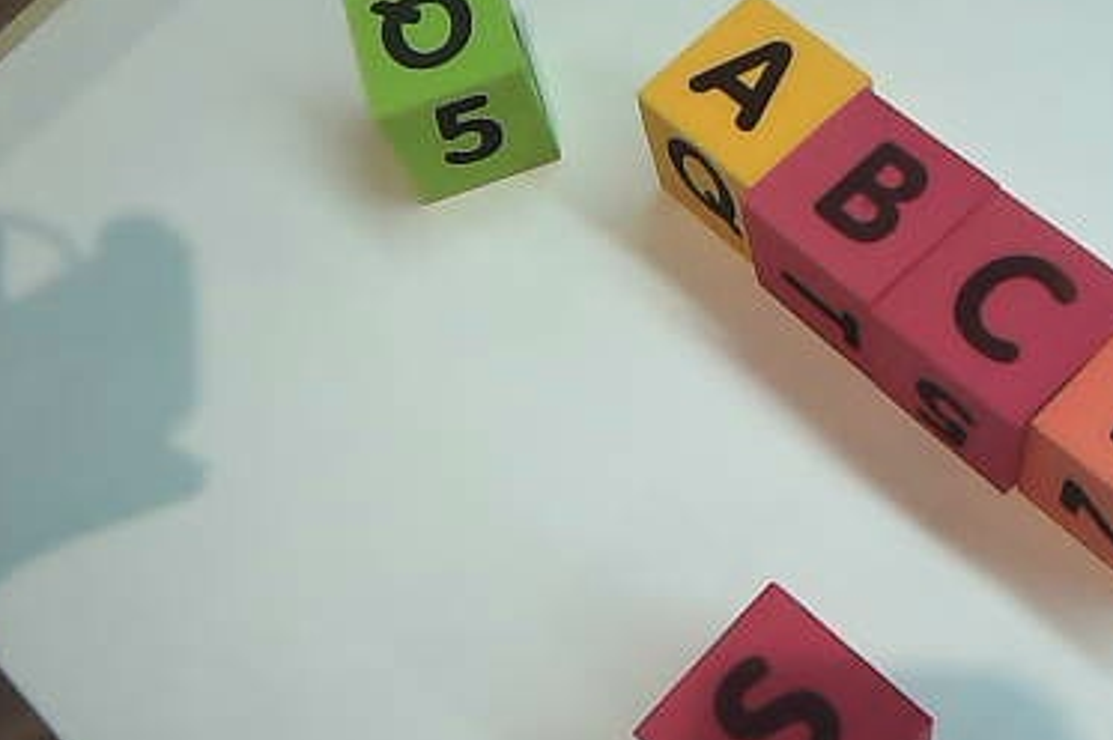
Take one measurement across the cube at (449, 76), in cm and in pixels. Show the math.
Physical size ~ 5.1 cm
Endpoints: (371, 104), (527, 50)
Size in the image = sqrt((527 - 371)**2 + (104 - 50)**2) = 165 px
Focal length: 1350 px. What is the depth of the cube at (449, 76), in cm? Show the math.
Distance = focal length * physical size / size in the image = 1350 * 5.1 / 165 = 41.7 cm
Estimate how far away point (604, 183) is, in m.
0.451
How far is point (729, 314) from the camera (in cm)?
42.3
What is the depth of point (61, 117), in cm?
50.4
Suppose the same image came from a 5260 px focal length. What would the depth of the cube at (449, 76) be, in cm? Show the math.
Distance = focal length * physical size / size in the image = 5260 * 5.1 / 165 = 162.6 cm
